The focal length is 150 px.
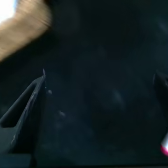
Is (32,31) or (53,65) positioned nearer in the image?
(32,31)

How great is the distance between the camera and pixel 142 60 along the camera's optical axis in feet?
0.71

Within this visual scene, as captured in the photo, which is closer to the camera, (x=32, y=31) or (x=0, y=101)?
(x=32, y=31)

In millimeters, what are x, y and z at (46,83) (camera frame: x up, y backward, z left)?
(0, -208, 51)

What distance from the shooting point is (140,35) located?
21.3 centimetres

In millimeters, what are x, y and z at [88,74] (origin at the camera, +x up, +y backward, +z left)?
(13, -211, -6)

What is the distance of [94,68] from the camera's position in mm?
211

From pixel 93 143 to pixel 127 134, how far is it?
52 mm

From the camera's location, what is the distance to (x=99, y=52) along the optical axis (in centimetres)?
21.1

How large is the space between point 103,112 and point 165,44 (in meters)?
0.14

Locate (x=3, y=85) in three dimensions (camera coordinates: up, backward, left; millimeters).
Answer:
(-2, -204, 108)

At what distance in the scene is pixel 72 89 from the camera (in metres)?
0.21

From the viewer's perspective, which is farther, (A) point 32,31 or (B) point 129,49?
(B) point 129,49

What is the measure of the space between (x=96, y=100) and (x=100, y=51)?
6.8cm

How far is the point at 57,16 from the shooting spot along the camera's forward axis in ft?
0.67

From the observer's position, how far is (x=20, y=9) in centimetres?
13.5

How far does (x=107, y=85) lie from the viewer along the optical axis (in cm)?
21.4

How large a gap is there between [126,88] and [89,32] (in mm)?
94

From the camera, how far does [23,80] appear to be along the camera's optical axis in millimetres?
205

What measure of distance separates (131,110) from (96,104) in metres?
0.05

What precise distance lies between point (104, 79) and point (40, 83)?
12.1 centimetres
